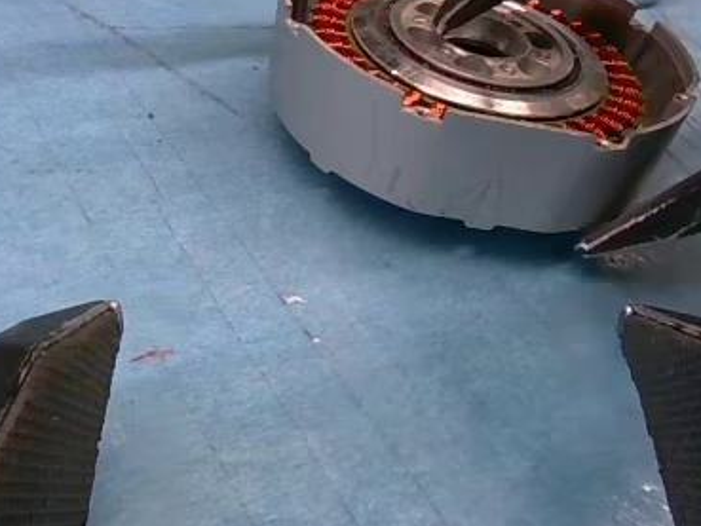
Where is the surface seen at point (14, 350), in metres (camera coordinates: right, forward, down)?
(-0.035, 0.077, 0.009)

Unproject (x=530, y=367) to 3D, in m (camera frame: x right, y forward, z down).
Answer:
(0.034, 0.143, 0.020)

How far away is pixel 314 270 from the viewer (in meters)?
0.149

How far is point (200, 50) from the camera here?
0.664 ft

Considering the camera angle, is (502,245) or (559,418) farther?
(502,245)

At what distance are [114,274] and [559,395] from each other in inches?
3.34

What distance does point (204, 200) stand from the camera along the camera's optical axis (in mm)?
158

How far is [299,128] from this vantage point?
158mm

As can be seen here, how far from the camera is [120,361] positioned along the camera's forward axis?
0.407 feet

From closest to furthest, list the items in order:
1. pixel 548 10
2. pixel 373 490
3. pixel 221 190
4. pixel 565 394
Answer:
pixel 373 490 → pixel 565 394 → pixel 221 190 → pixel 548 10

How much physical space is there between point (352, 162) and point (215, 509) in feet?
0.236

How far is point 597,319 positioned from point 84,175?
11.1 centimetres

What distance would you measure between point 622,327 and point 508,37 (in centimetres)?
9.1

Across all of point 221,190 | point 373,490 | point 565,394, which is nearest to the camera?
point 373,490

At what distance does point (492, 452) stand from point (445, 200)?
0.158ft

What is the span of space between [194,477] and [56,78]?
11.4cm

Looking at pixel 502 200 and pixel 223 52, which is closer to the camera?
pixel 502 200

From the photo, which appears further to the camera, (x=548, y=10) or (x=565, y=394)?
(x=548, y=10)

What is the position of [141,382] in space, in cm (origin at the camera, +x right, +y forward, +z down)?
(-3.5, 12.2, 2.0)

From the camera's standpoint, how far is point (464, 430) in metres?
0.129

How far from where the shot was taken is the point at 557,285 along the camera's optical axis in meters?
0.162

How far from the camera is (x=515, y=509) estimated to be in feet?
0.392

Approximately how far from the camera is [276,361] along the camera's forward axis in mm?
131
